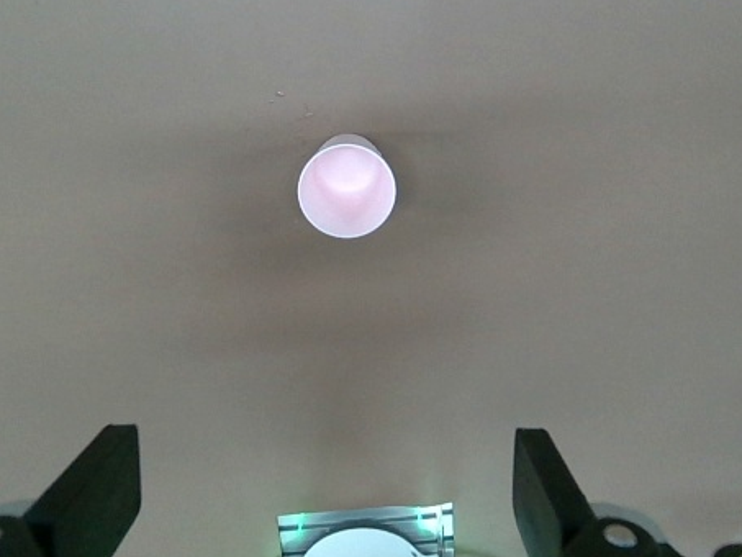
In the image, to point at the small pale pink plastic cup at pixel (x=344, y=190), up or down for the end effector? up
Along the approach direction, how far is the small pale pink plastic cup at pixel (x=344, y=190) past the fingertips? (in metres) 0.382
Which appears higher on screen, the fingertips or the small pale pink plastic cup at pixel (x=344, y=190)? the small pale pink plastic cup at pixel (x=344, y=190)
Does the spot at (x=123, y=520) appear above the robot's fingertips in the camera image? no
